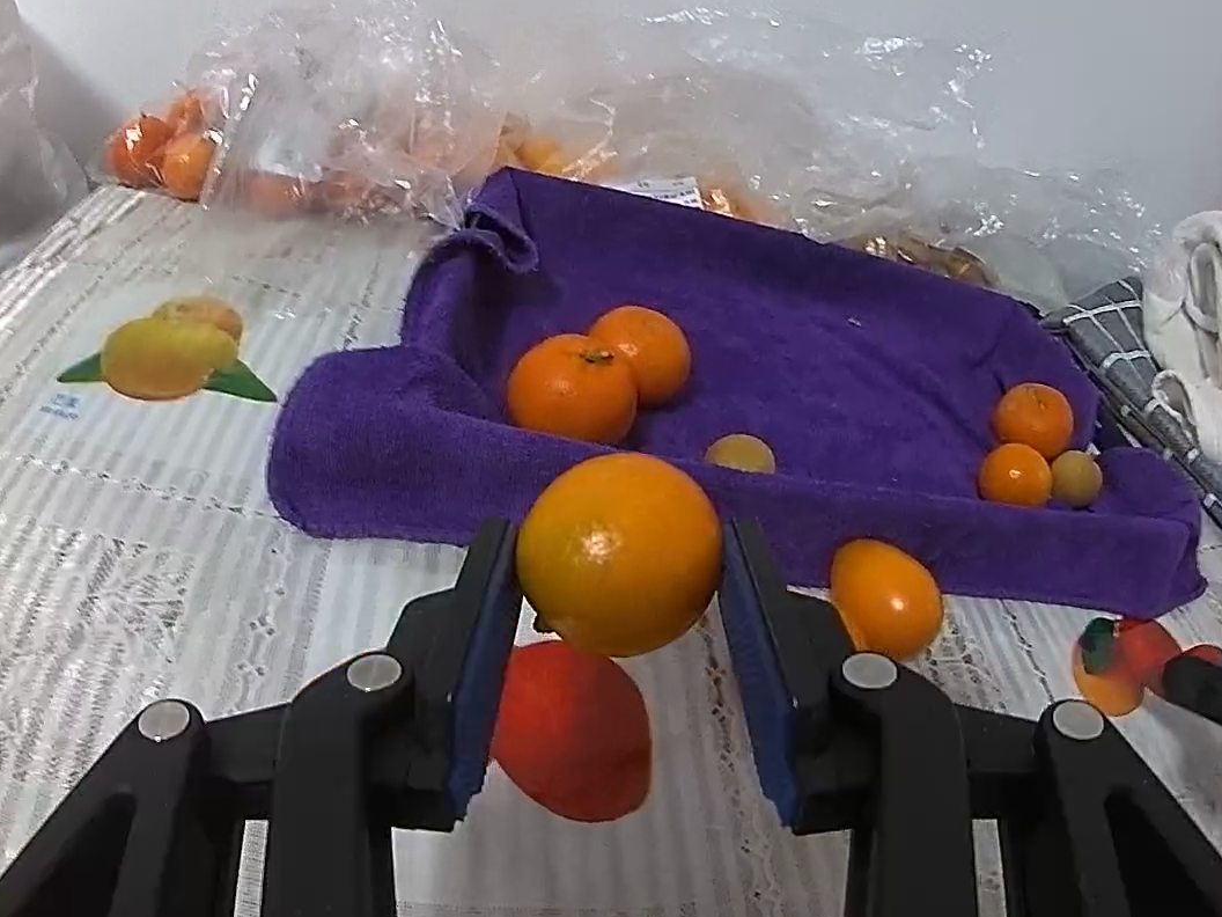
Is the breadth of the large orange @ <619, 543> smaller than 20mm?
no
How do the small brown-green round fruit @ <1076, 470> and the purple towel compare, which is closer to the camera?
the small brown-green round fruit
